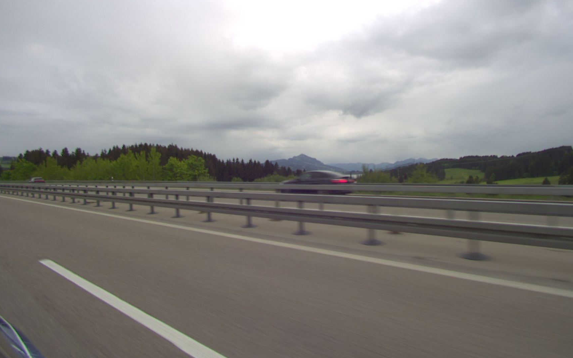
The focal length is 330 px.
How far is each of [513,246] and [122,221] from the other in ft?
36.4

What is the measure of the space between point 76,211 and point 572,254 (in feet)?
56.8

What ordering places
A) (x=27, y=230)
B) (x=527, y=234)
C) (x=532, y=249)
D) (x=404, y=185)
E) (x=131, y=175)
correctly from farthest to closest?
(x=131, y=175), (x=27, y=230), (x=404, y=185), (x=532, y=249), (x=527, y=234)

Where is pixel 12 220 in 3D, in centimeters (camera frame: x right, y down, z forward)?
(-985, 146, 1199)

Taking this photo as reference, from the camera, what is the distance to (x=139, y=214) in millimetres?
13614

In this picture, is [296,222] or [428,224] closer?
[428,224]

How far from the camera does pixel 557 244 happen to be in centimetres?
492

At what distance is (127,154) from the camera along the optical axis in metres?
62.9

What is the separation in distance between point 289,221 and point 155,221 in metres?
4.72

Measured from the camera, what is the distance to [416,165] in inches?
1134

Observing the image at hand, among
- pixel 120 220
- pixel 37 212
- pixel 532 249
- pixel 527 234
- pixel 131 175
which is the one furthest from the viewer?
pixel 131 175

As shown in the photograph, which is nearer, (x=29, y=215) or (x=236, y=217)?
(x=236, y=217)

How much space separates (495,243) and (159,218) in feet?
34.3

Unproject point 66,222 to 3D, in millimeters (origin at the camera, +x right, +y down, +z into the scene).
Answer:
(-7435, 1446, 11279)

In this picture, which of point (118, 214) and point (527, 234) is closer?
point (527, 234)

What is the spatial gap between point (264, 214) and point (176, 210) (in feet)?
16.6

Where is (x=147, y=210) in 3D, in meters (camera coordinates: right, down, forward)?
(-6.16, 1.37, 14.77)

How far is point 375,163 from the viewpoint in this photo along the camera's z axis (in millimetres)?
27877

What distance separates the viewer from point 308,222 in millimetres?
9741

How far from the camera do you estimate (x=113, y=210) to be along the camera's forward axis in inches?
611

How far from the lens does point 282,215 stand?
28.1 feet

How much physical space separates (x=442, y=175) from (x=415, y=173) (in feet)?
7.24

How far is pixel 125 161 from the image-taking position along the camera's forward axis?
6143 cm
